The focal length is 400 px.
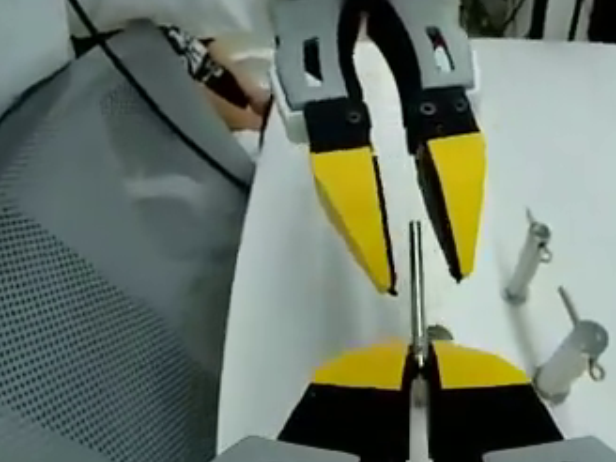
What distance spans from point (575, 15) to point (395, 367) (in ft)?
6.863

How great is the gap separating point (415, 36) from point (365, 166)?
6.3 cm

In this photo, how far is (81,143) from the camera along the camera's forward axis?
0.766 feet

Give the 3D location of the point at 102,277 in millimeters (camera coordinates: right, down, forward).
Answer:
(-135, 34, 235)

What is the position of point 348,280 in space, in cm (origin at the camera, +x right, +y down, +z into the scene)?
(2.6, 3.3, 26.4)

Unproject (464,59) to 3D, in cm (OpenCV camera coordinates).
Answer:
(5.9, -6.6, 13.6)

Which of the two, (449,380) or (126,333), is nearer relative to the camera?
(449,380)

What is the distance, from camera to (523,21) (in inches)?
66.95

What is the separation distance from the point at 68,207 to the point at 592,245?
36.0cm

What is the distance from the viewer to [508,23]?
175.8cm

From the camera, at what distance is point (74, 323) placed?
207 mm

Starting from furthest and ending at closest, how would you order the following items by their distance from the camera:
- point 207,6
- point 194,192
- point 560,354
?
point 194,192
point 207,6
point 560,354

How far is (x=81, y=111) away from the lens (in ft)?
0.763

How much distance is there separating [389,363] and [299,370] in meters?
0.136

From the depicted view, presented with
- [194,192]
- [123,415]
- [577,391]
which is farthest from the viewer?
[194,192]

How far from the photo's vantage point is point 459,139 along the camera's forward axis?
0.411ft

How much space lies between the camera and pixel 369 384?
9.2cm

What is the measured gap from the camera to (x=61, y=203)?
0.713 ft

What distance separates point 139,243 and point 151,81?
12.0 cm

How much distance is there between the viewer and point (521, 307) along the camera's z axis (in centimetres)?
22.4

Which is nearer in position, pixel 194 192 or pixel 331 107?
pixel 331 107

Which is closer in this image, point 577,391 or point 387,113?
point 577,391

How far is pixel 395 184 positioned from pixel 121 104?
22.5cm
